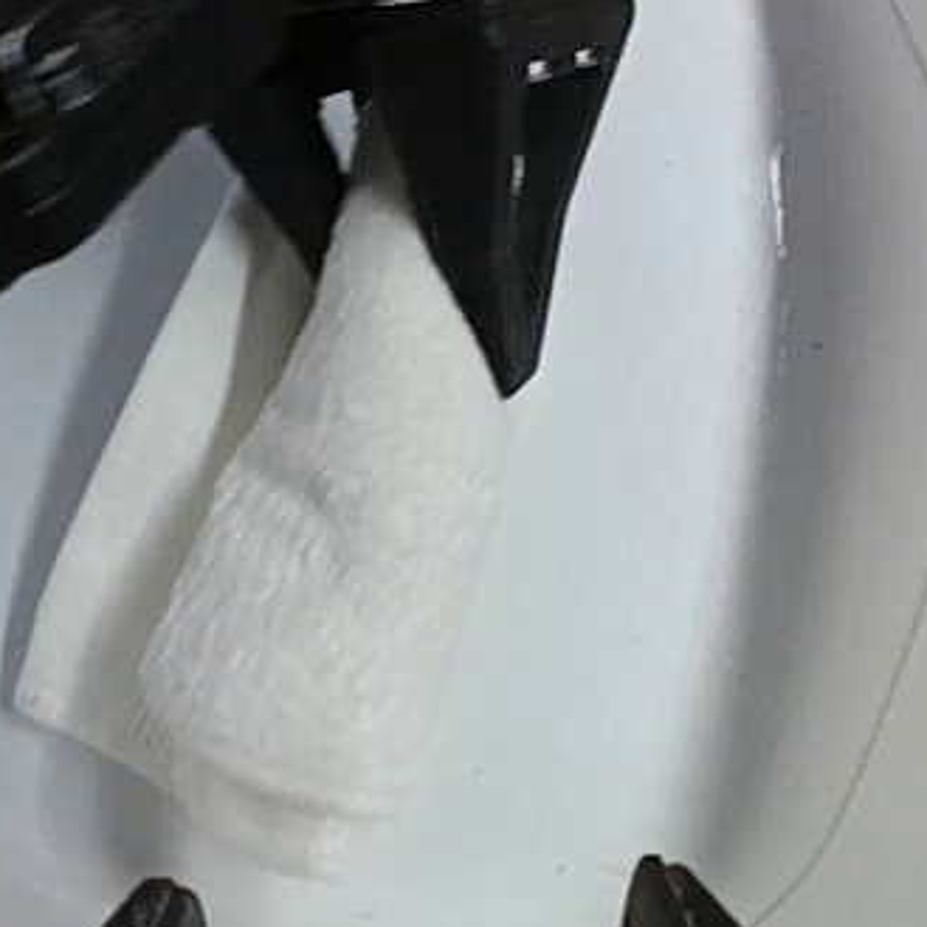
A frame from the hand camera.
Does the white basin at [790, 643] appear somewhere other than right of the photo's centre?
no
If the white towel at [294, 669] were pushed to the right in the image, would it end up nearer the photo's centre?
yes
